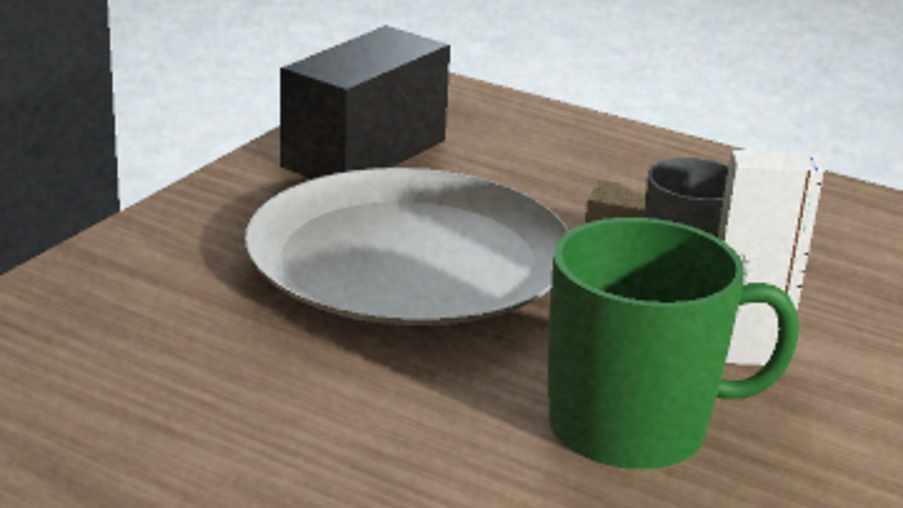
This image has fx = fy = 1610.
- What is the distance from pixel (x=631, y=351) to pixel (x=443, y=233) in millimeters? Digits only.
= 269
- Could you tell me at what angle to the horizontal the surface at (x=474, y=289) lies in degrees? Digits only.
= 0
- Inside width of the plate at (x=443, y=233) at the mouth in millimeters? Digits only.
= 197
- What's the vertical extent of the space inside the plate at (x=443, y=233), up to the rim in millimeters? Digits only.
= 14
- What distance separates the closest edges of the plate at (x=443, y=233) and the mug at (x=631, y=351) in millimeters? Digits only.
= 62
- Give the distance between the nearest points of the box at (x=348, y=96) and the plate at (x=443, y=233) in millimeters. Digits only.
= 8
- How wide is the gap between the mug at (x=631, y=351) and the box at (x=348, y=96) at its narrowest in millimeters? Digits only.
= 264
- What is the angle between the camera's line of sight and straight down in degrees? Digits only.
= 62
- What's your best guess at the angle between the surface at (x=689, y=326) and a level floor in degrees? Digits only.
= 89
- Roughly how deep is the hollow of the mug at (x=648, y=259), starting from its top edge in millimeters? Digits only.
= 93
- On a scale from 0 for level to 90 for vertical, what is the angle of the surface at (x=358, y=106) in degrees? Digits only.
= 90
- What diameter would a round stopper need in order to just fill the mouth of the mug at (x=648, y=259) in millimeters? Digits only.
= 85
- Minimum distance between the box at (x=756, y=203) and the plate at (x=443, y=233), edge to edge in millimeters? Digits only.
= 87
